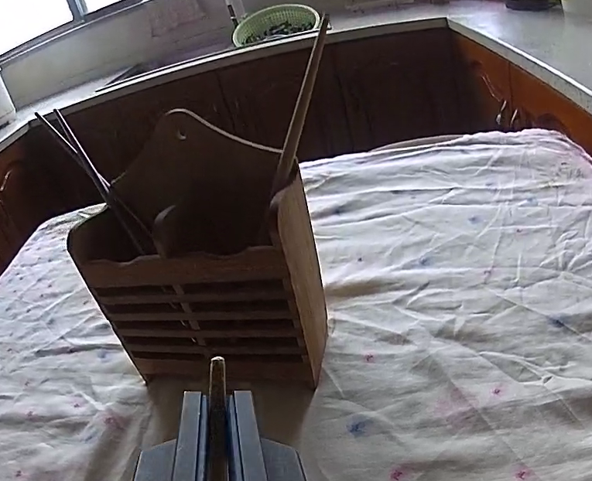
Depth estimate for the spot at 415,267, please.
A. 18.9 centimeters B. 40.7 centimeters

B.

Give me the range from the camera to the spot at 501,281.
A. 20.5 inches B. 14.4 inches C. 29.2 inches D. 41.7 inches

B.

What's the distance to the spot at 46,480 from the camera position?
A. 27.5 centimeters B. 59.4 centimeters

A.

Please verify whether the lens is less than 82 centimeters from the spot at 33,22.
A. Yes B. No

B.

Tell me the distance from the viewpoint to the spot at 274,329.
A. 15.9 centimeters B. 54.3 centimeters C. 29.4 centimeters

C.

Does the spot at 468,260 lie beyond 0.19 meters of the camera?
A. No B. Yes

B.

